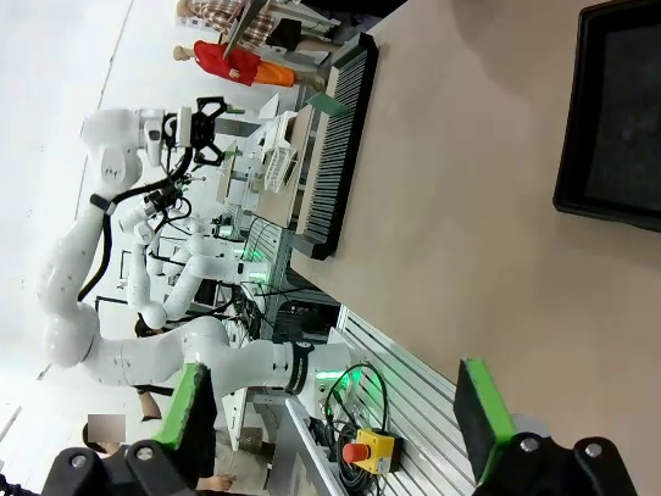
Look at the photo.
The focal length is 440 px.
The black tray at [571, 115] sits 32.4 centimeters from the camera.
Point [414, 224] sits 61.4 centimeters from the camera.
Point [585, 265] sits 32.2 centimeters from the camera.
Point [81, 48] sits 388.2 centimeters from the camera.
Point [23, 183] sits 397.2 centimeters from the camera.
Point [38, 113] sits 387.2 centimeters from the camera.
